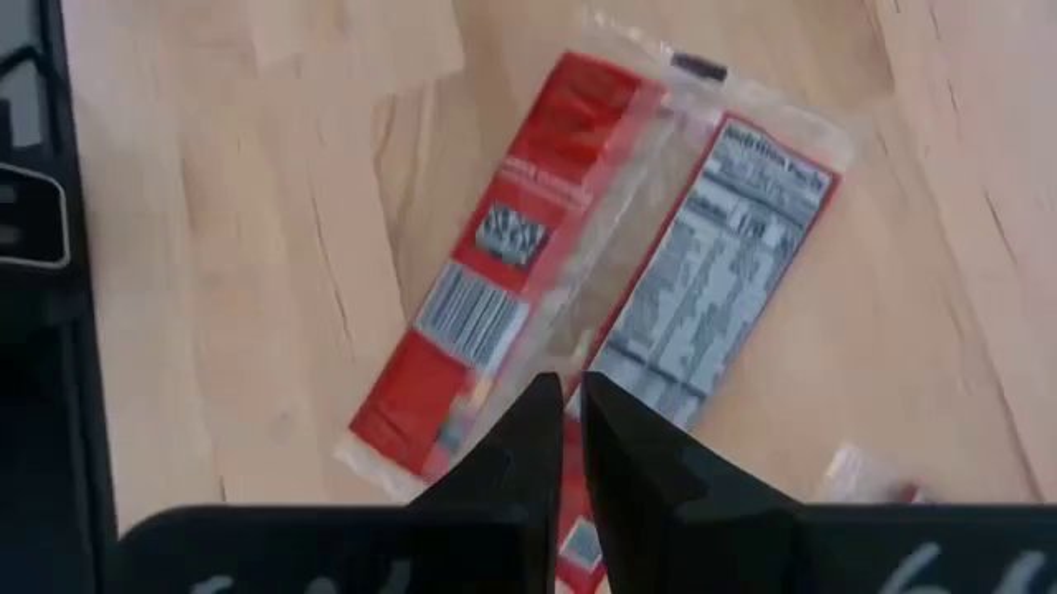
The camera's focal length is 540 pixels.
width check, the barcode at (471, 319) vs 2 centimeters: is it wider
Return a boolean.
True
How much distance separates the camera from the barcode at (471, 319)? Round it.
Maybe 19 centimeters.
